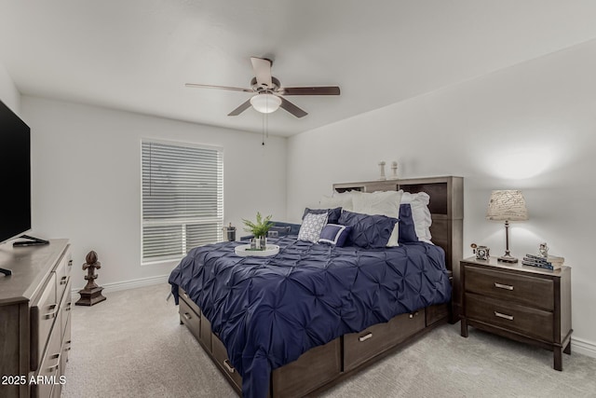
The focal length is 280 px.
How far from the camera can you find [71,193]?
11.7ft

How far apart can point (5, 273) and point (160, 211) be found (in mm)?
3220

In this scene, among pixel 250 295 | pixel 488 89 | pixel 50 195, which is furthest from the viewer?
pixel 50 195

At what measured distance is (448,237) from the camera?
9.62 ft

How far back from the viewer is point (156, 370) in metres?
2.07

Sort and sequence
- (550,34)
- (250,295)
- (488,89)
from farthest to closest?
(488,89) → (550,34) → (250,295)

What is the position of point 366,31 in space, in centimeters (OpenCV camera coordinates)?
(51, -126, 208)

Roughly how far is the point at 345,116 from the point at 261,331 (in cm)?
347

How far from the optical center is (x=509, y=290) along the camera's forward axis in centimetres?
230

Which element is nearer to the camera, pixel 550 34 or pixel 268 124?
pixel 550 34

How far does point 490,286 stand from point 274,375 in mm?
2016

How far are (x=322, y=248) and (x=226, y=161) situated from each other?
2.91 meters

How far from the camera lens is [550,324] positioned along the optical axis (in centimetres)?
210

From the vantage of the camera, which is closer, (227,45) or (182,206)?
(227,45)

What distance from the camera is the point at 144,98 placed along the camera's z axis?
11.2 feet

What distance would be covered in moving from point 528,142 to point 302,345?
273 cm

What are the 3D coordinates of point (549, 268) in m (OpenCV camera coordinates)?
(2.01, 0.56, 2.21)

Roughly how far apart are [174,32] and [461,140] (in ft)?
9.74

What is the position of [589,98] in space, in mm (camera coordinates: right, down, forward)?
(2393, -824, 2266)

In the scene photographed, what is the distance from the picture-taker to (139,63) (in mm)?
2549

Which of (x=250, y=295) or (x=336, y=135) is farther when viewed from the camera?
(x=336, y=135)

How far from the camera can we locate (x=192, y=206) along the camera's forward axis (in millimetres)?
4574

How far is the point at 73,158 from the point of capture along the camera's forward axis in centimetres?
359
